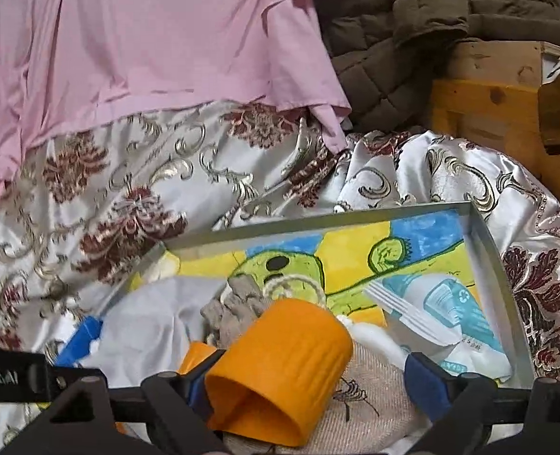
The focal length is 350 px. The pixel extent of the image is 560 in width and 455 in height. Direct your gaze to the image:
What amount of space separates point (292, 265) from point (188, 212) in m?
0.21

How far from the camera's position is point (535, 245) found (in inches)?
9.03

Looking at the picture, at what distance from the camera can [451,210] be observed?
0.990ft

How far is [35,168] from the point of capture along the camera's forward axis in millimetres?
596

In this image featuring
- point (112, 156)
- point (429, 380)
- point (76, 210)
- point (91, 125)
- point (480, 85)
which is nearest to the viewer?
point (429, 380)

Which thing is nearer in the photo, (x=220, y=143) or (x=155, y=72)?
(x=220, y=143)

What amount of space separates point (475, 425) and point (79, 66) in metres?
1.10

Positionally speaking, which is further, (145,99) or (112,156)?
(145,99)

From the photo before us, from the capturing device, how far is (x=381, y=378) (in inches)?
5.31

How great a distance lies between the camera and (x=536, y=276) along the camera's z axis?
0.670 feet

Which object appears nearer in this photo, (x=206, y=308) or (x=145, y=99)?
(x=206, y=308)

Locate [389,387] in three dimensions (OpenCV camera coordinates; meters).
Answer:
(0.045, 0.066, 0.130)

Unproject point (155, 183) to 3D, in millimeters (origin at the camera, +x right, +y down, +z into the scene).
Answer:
(-189, -70, 511)

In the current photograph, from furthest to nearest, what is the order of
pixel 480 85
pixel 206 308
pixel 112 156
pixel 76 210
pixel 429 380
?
pixel 112 156 > pixel 76 210 > pixel 480 85 > pixel 206 308 > pixel 429 380

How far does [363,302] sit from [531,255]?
0.467 ft

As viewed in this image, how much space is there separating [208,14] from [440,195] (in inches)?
32.11

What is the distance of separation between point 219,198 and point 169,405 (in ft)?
1.44

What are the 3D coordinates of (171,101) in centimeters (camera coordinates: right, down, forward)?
(-22.7, -26.2, 67.5)

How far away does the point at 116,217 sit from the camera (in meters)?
0.46

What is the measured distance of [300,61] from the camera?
614mm

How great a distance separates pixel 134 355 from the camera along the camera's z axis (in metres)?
0.21

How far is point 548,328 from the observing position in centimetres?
17.3

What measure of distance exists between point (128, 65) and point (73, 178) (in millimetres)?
409
